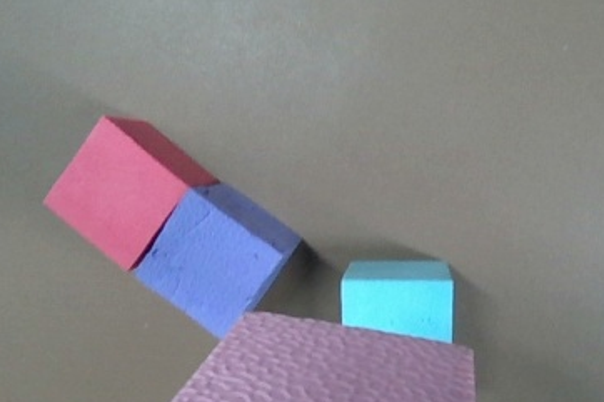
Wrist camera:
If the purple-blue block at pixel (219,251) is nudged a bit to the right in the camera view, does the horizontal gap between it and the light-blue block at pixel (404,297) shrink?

yes

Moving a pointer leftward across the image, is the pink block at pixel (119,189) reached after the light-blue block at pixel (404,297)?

yes

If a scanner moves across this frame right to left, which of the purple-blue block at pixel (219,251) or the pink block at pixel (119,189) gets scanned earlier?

the purple-blue block

